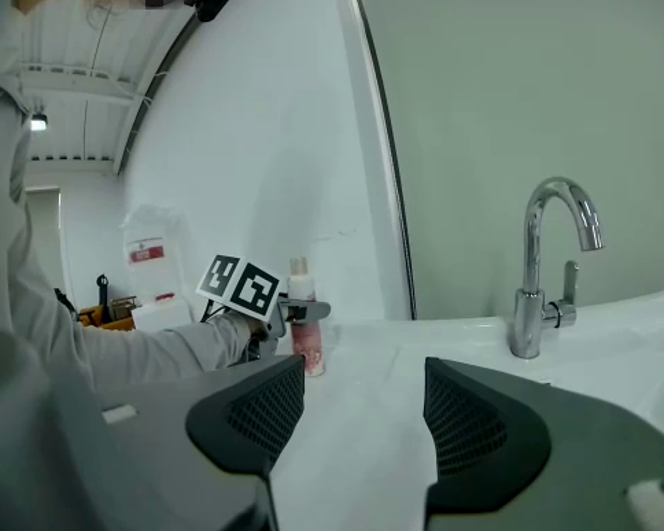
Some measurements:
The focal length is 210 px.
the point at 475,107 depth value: 35 centimeters
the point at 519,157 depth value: 32 centimeters
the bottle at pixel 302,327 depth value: 34 centimeters
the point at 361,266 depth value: 42 centimeters
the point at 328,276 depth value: 47 centimeters
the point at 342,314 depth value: 46 centimeters
